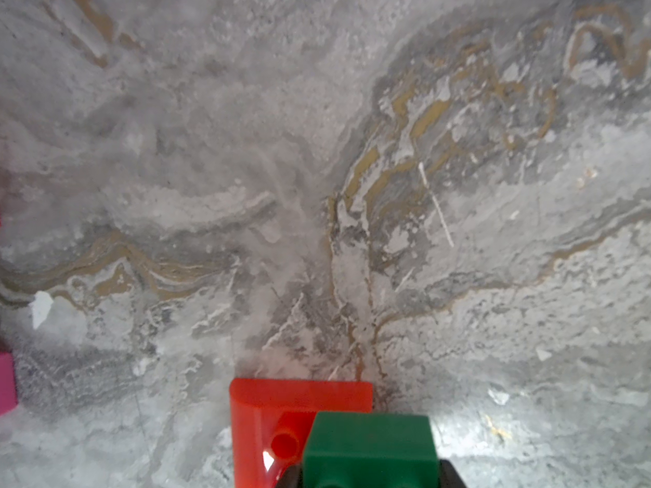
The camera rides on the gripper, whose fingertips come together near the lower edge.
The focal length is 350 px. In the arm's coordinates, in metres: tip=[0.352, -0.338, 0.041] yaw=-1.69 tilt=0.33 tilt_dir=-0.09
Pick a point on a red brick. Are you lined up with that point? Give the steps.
Red brick: pixel (256, 434)
Spot straight below the gripper: (368, 477)
Offset right in the picture ≈ -0.033 m
Offset up in the picture ≈ 0.006 m
Picture right, in the arm's axes = (cos(yaw), sin(yaw)) = (cos(-1.69), sin(-1.69)) = (-0.119, -0.993)
Picture up, in the arm's axes = (-sin(yaw), cos(yaw)) = (0.993, -0.119)
Move = offset right · picture right + offset up · picture up = -0.033 · (-0.119, -0.993) + 0.006 · (0.993, -0.119) = (0.010, 0.032) m
Goal = tip + move = (0.352, -0.338) + (0.010, 0.032) = (0.362, -0.306) m
Distance to move = √(0.010² + 0.032²) = 0.034 m
Lined up (within 0.02 m)? 0.034 ≥ 0.02, so no
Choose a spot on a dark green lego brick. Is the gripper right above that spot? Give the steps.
Dark green lego brick: pixel (370, 462)
Spot straight below the gripper: (368, 477)
Offset right in the picture ≈ 0.001 m
Offset up in the picture ≈ 0.013 m
Picture right, in the arm's axes = (cos(yaw), sin(yaw)) = (cos(-1.69), sin(-1.69)) = (-0.119, -0.993)
Picture up, in the arm's axes = (-sin(yaw), cos(yaw)) = (0.993, -0.119)
Move = offset right · picture right + offset up · picture up = 0.001 · (-0.119, -0.993) + 0.013 · (0.993, -0.119) = (0.013, -0.003) m
Goal = tip + move = (0.352, -0.338) + (0.013, -0.003) = (0.365, -0.341) m
Distance to move = √(0.013² + (-0.003)²) = 0.013 m
Lined up (within 0.02 m)? 0.013 < 0.02, so yes
